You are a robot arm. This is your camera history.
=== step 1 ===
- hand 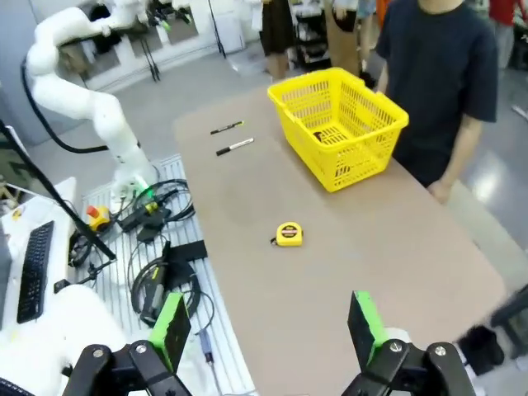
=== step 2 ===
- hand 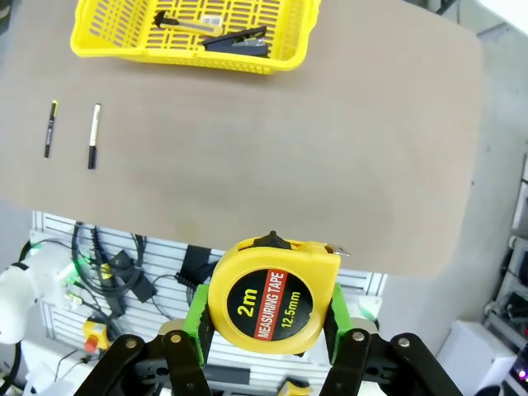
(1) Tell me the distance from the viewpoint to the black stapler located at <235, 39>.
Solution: 48.4 cm
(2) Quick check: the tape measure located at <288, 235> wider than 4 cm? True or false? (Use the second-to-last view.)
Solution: true
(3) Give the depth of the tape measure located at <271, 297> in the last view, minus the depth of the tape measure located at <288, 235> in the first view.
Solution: -58.2 cm
